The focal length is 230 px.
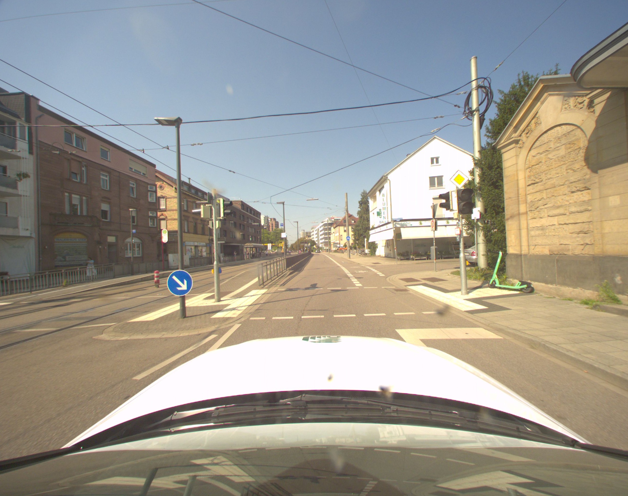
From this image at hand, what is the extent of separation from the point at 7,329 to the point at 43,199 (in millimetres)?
22169

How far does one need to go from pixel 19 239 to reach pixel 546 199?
3144 cm

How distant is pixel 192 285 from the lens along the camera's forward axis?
17.9 ft

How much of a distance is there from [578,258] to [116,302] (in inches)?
535

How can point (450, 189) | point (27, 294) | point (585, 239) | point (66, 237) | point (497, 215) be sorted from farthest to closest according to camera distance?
1. point (450, 189)
2. point (66, 237)
3. point (27, 294)
4. point (497, 215)
5. point (585, 239)

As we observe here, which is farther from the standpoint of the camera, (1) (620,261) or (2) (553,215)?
(2) (553,215)

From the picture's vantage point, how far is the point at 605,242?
475 cm

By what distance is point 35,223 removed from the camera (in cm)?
1925

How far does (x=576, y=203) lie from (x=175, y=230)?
4524cm

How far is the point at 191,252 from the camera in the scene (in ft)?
142

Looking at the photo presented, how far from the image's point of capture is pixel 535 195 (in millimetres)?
6310

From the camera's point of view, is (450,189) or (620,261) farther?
(450,189)

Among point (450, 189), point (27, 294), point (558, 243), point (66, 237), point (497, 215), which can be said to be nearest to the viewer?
point (558, 243)

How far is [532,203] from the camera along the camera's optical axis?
21.1 ft

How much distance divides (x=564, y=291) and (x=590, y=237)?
137 centimetres

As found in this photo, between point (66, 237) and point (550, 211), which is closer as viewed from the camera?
point (550, 211)

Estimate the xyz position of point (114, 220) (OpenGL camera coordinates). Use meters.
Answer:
(-23.28, 3.00, -26.89)

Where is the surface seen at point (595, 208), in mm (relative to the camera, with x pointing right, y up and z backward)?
(5810, 782, -4934)

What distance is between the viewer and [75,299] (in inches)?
370

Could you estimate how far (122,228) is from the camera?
27845 mm

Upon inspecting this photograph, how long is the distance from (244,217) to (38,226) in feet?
181

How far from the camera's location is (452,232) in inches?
782

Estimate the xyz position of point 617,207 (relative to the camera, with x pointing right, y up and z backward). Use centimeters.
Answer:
(579, 74, -454)
